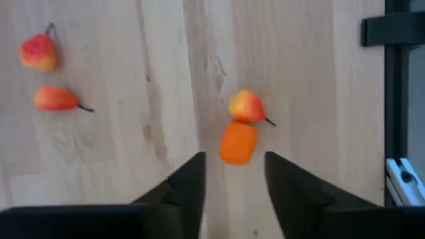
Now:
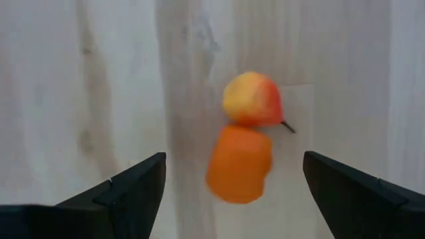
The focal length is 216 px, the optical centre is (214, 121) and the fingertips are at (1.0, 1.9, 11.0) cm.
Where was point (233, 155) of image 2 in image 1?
[233, 138]
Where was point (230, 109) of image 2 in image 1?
[232, 112]
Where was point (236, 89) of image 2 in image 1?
[235, 101]
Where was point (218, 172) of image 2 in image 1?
[225, 149]
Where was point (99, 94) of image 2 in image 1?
[155, 104]
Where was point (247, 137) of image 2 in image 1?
[242, 128]
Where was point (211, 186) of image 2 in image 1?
[222, 156]
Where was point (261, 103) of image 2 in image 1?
[249, 110]
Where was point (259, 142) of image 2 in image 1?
[248, 131]
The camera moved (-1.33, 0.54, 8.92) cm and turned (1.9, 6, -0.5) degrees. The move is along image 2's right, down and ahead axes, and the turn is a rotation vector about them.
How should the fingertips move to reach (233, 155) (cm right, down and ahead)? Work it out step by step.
In image 1: (233, 138)
Lens distortion: small
With the camera's turn undone = (233, 138) rotated by (-1.9, -6, 0.5) degrees = (210, 145)
Parallax in x = 210 − 233 = -23 px
Pixels from centre = 210 − 214 = -4 px
Depth = (focal length × move right − pixels from centre × move ahead) ÷ parallax = (216 × (-1.33) − (-4) × 8.92) ÷ (-23) = (-287.28 − (-35.68)) ÷ (-23) = -251.6 ÷ (-23) = 10.9 cm
Right of the camera = (x − centre x) × depth ÷ focal length = (233 − 214) × 10.9 ÷ 216 = 1.0 cm
Down from the camera = (y − centre y) × depth ÷ focal length = (155 − 121) × 10.9 ÷ 216 = 1.7 cm
Offset = (right, down, depth) − fingertips = (1.0, 1.7, 10.9) − (1.0, 1.9, 11.0) = (0.0, -0.2, -0.1) cm
Between the fingers? yes
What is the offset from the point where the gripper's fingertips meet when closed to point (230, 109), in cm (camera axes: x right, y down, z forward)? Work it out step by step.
In image 1: (232, 112)
Lens distortion: small, but the shift is too small to rely on once the turn is undone
Depth by eye ≈ 12.6 cm
Right of the camera = (x − centre x) × depth ÷ focal length = (230 − 214) × 12.6 ÷ 216 = 0.9 cm
Down from the camera = (y − centre y) × depth ÷ focal length = (109 − 121) × 12.6 ÷ 216 = -0.7 cm
Offset = (right, down, depth) − fingertips = (0.9, -0.7, 12.6) − (1.0, 1.9, 11.0) = (-0.1, -2.6, 1.6) cm
Between the fingers? no
